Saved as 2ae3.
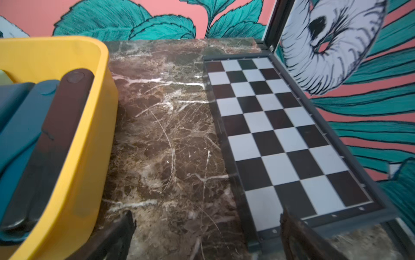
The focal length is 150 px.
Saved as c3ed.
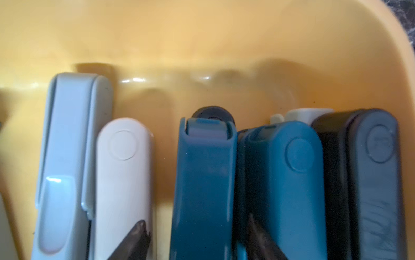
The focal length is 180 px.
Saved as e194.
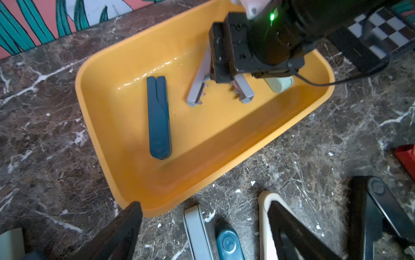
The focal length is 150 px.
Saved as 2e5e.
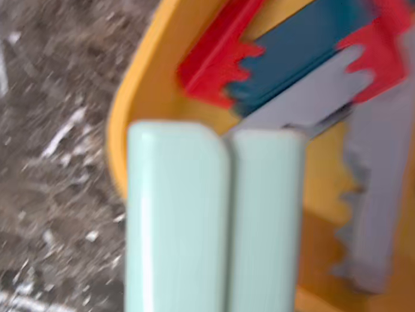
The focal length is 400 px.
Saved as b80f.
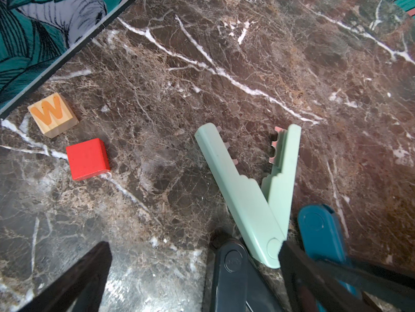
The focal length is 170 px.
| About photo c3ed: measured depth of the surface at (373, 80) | 4 inches. |
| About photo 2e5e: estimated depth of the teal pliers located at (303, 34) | 10 inches. |
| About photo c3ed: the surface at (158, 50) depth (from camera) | 4 inches. |
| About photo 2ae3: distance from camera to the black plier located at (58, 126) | 5 inches. |
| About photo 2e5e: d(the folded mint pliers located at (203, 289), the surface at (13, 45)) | 11 inches. |
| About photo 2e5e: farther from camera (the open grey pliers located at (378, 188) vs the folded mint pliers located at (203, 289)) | The open grey pliers. |
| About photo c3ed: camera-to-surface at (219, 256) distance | 3 inches. |
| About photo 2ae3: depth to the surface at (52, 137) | 5 inches. |
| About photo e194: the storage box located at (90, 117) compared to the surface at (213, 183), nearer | The storage box located at (90, 117). |
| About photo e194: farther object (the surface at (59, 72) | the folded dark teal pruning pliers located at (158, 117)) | The surface at (59, 72). |
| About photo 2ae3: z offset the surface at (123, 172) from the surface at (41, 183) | 3 inches. |
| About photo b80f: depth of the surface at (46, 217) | 6 inches. |
